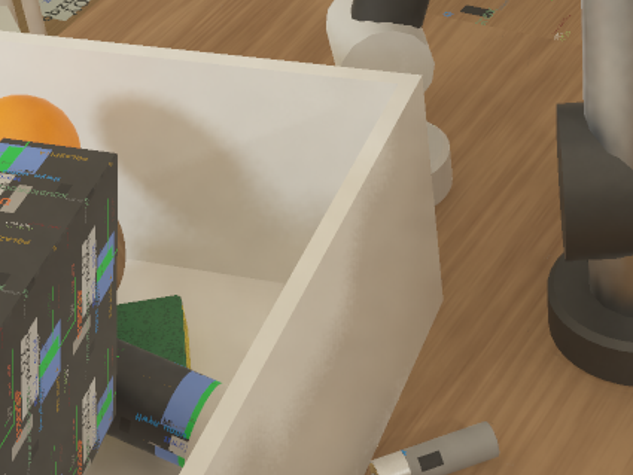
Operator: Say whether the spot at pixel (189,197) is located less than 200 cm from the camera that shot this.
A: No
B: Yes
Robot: B: Yes
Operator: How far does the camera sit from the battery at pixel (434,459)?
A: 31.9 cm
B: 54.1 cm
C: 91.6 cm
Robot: C: 91.6 cm
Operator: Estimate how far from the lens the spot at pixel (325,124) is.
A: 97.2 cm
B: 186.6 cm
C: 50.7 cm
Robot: A: 97.2 cm
